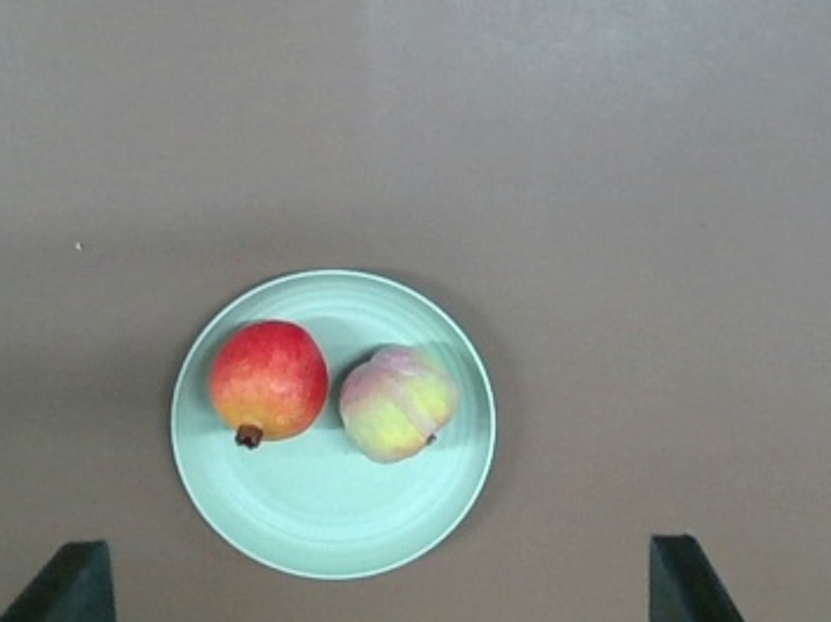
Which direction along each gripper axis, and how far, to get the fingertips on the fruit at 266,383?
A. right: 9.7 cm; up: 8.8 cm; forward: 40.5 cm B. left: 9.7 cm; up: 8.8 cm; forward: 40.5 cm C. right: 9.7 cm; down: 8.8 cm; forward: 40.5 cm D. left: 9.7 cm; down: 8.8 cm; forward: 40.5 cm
D

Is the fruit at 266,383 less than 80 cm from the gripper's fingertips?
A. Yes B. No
A

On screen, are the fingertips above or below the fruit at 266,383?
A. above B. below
B

